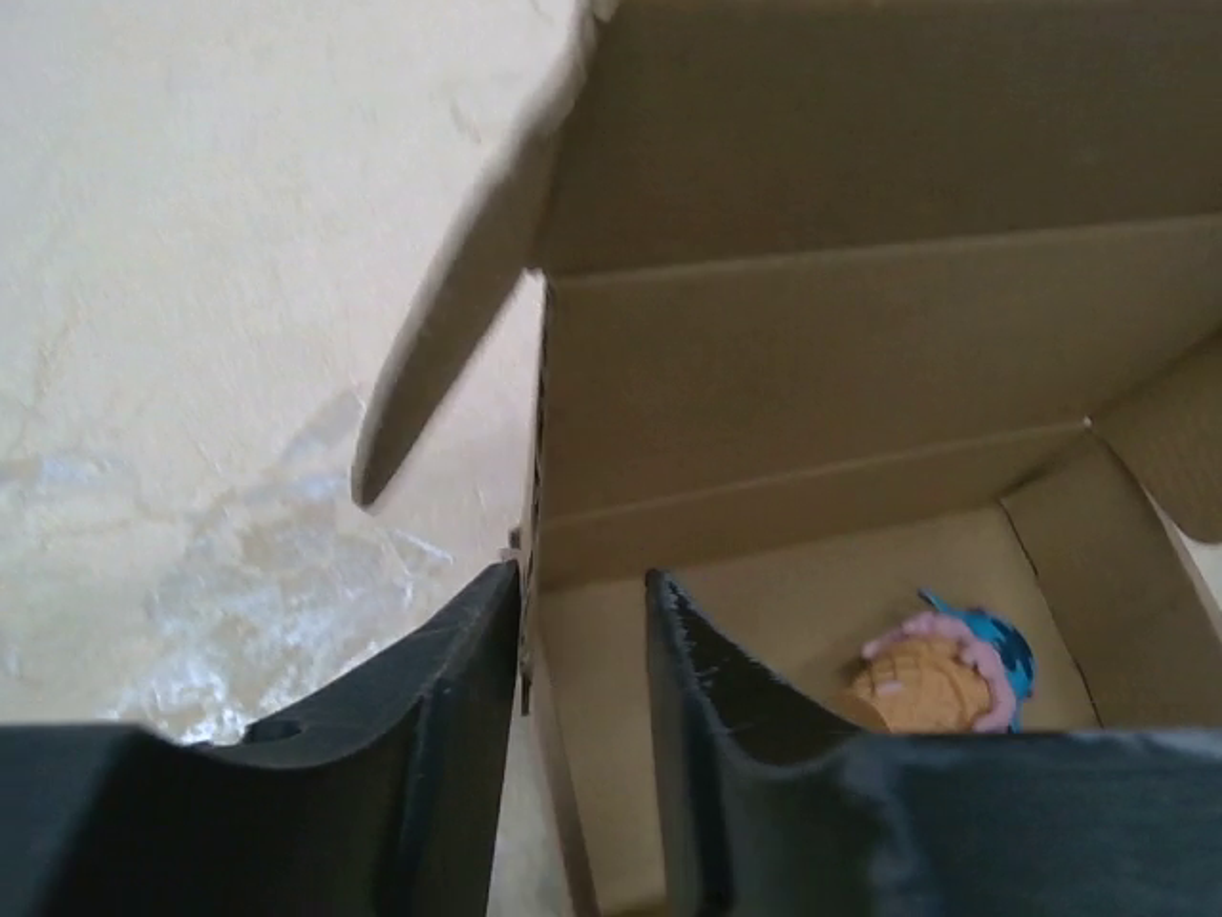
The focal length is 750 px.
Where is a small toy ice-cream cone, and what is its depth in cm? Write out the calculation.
Pixel: (913, 688)
Edges: (850, 684), (988, 684)
Size in pixels = 988 - 850 = 138 px
Physical size ≈ 3.6 cm
Depth = focal length × physical size / size in pixels = 750 × 3.6 / 138 = 19.6 cm
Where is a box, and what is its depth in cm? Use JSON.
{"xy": [881, 258], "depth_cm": 11.7}
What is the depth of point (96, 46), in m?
0.29
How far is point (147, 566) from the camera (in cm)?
21.7
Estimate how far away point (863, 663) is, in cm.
22.6
